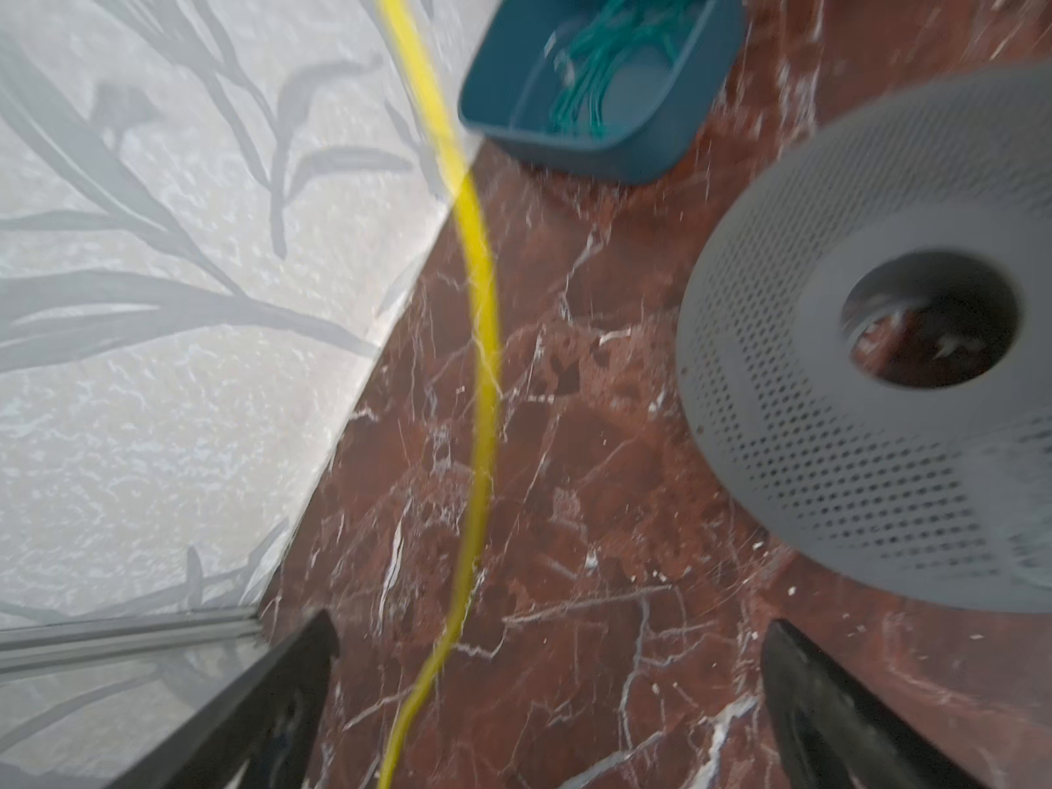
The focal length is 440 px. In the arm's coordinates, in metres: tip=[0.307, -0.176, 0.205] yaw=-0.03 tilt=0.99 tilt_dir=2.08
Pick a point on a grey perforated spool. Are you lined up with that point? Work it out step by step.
Grey perforated spool: pixel (993, 492)
Where the gripper would land if it went straight down: (762, 592)
Gap right in the picture ≈ 0.094 m
Gap up in the picture ≈ 0.037 m
Picture right, in the arm's axes = (cos(yaw), sin(yaw)) = (cos(-0.03), sin(-0.03)) = (1.000, -0.030)
Picture up, in the arm's axes = (-sin(yaw), cos(yaw)) = (0.030, 1.000)
Move = gap right · picture right + gap up · picture up = 0.094 · (1.000, -0.030) + 0.037 · (0.030, 1.000) = (0.095, 0.034) m
New position = tip + move = (0.307, -0.176) + (0.095, 0.034) = (0.402, -0.142) m
Distance to move = √(0.095² + 0.034²) = 0.101 m
Lined up (within 0.02 m)? 0.101 ≥ 0.02, so no
